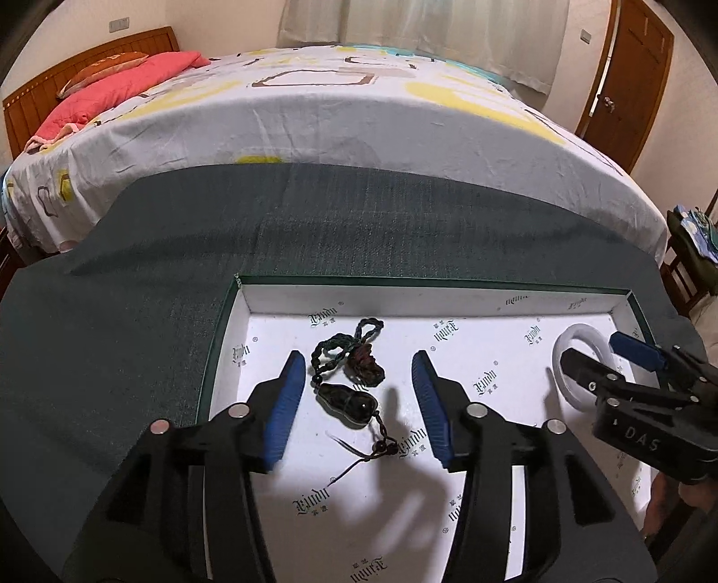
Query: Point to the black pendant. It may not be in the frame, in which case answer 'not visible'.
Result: column 348, row 390
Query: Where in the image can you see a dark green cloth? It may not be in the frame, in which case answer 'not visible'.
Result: column 135, row 314
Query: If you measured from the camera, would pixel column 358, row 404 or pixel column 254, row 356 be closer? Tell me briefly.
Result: Pixel column 358, row 404, I think.
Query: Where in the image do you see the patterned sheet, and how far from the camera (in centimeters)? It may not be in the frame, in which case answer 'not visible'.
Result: column 359, row 112, 28.9 cm
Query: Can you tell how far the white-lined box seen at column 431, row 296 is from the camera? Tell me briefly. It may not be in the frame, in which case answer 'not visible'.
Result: Approximately 15.6 cm.
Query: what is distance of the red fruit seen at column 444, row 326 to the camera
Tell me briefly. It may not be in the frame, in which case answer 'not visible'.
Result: not visible
